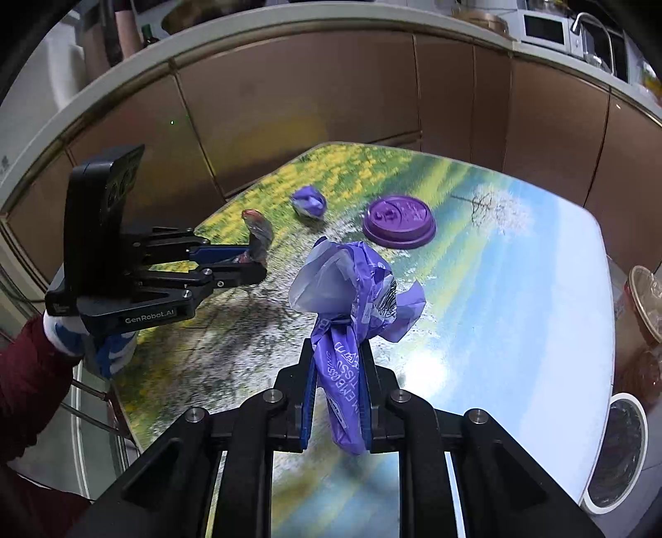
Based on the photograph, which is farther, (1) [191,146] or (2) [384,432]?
(1) [191,146]

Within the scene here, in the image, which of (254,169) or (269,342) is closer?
(269,342)

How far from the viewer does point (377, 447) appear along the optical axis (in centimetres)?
6.3

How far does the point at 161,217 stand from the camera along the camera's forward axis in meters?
0.436

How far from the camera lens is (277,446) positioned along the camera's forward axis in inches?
2.48

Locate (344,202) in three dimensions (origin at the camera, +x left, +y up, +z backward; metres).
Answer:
(-0.011, 0.109, -0.339)

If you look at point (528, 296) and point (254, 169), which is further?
point (254, 169)

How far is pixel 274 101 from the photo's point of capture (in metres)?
0.408

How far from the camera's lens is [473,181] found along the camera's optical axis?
33.6 centimetres

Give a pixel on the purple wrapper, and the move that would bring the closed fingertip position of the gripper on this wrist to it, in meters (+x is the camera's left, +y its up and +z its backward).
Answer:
[347, 314], offset (-0.004, 0.022, 0.016)

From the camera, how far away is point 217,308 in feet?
0.822

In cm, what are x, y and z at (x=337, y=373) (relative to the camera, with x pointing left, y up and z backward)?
(0.0, -3.6, -9.8)

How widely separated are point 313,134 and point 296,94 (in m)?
0.104

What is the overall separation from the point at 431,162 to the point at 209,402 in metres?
0.465

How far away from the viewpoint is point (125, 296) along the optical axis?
0.118 m

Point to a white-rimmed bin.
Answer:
(617, 446)

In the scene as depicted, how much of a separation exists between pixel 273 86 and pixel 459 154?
687 mm

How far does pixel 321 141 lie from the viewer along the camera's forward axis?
1.711 ft

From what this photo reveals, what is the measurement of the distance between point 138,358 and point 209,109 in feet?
1.429
